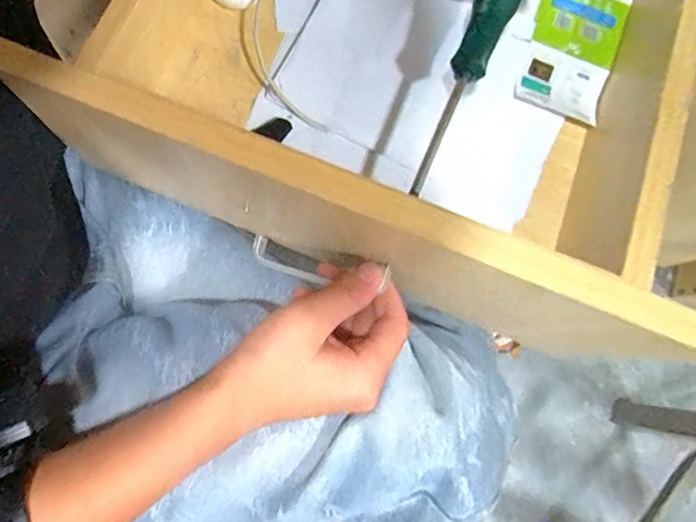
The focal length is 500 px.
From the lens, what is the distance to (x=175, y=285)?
392 millimetres

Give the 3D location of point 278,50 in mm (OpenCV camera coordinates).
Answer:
(-58, -171, 384)

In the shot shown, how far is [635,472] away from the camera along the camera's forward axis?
1.018 metres

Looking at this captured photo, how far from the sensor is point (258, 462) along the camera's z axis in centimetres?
31.8

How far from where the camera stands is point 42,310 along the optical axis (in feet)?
1.080

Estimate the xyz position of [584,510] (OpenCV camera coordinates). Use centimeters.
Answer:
(38.5, 41.4, 96.5)

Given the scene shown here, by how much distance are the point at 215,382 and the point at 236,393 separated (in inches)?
0.53

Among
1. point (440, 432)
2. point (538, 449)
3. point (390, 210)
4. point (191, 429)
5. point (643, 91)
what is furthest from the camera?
point (538, 449)

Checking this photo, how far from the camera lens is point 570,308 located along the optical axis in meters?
0.265

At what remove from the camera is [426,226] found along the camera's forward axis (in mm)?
248

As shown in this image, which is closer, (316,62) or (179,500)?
(179,500)

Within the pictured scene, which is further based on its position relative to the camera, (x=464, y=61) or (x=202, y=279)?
(x=202, y=279)

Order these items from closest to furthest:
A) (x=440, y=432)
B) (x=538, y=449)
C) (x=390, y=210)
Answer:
(x=390, y=210) < (x=440, y=432) < (x=538, y=449)

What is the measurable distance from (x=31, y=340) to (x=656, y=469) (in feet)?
3.423

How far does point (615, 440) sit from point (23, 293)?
0.989 m

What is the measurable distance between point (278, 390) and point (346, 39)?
0.272 m

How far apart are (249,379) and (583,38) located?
1.168ft

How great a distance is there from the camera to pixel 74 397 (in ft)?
1.060

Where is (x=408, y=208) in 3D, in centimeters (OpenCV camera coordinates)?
(2.7, -2.7, 24.7)

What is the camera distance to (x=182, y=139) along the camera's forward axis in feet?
0.782

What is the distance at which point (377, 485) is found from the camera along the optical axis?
31.6cm

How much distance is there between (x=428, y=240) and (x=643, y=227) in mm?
140

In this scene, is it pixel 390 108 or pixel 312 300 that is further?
pixel 390 108
